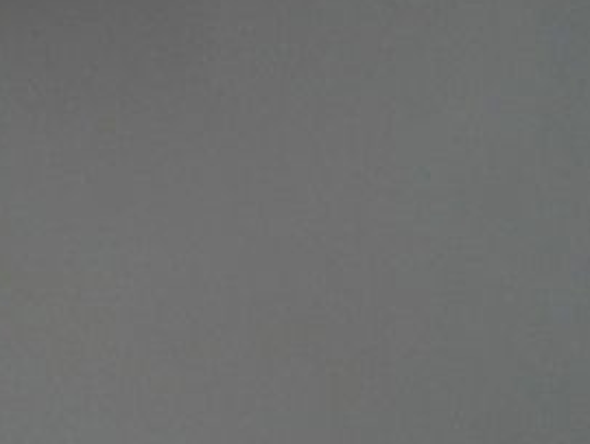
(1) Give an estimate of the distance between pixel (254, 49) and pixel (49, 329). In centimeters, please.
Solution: About 12.4 centimeters
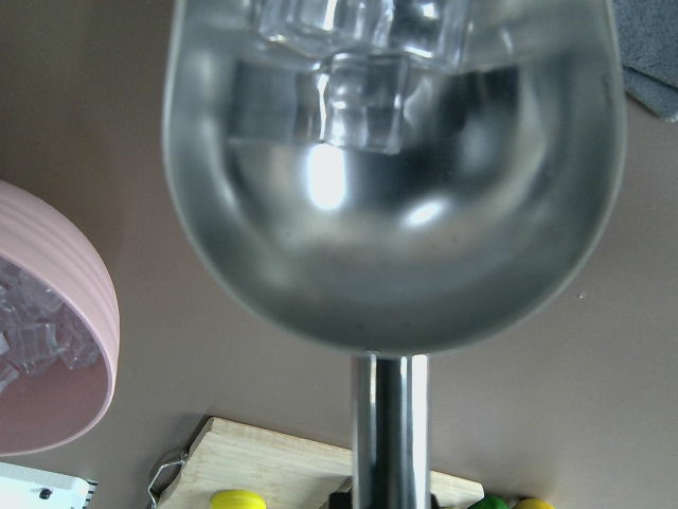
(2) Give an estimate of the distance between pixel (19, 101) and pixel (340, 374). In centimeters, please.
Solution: About 31.1 centimeters
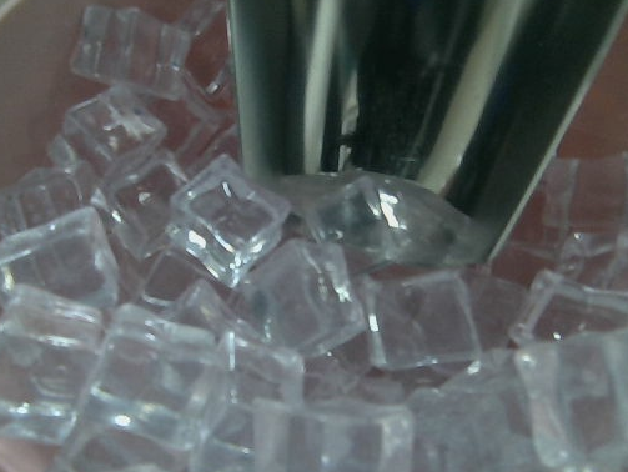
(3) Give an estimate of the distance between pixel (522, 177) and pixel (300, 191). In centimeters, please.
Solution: About 6.3 centimeters
